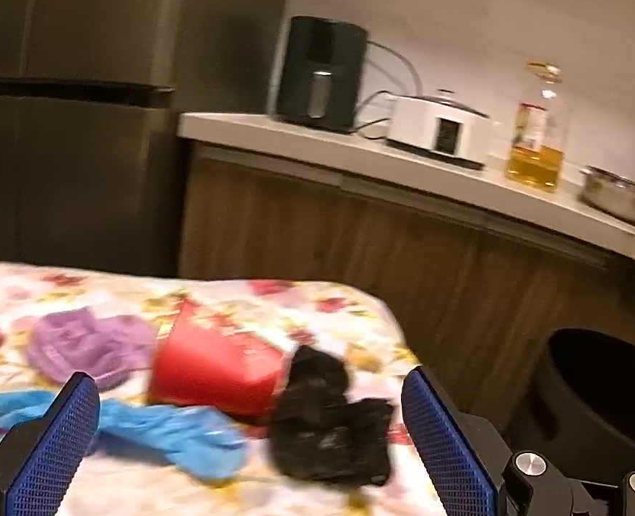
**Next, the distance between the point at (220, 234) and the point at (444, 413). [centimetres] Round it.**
86 centimeters

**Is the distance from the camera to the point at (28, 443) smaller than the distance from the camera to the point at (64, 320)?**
yes

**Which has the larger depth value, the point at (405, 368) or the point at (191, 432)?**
the point at (405, 368)

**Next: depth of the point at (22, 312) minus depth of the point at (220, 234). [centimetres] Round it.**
-60 centimeters

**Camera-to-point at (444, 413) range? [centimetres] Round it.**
10 centimeters

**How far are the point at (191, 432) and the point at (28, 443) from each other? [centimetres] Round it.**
17 centimeters

